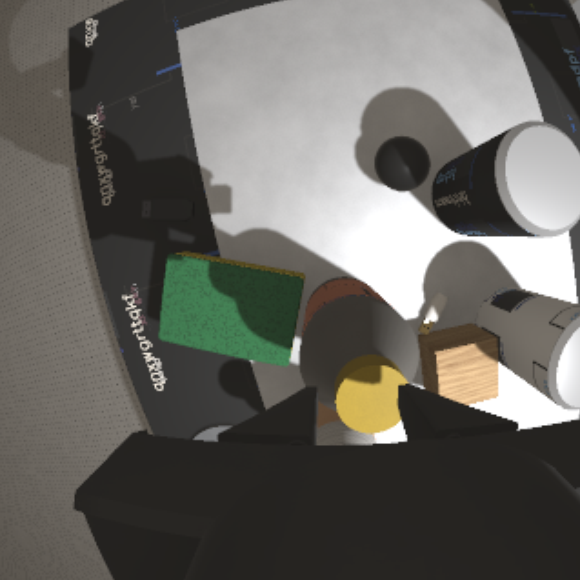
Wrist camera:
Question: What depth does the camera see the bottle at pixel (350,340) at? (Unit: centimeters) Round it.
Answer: Close to 16 cm.

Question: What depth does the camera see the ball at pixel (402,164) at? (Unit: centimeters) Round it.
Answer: Close to 24 cm.

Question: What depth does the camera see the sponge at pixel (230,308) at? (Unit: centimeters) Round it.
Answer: Close to 26 cm.

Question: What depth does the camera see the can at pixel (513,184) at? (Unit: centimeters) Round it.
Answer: Close to 16 cm.

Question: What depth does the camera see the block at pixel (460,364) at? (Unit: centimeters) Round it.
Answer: Close to 25 cm.

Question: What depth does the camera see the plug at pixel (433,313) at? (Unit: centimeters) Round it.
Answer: Close to 28 cm.

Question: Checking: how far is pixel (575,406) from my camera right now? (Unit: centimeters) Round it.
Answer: It's about 17 cm away.

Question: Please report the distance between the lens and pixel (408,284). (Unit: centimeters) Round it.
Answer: Roughly 29 cm from the viewpoint.

